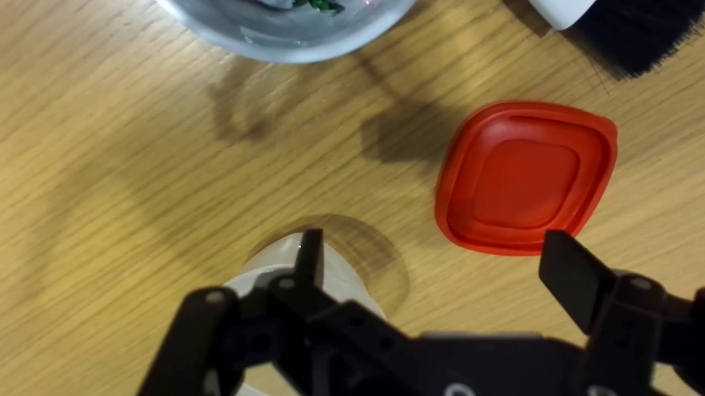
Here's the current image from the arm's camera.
is the red rounded-square lid over 70mm wide
Return a boolean. Answer: true
Depth to the red rounded-square lid, please. (in millimetres) Answer: 281mm
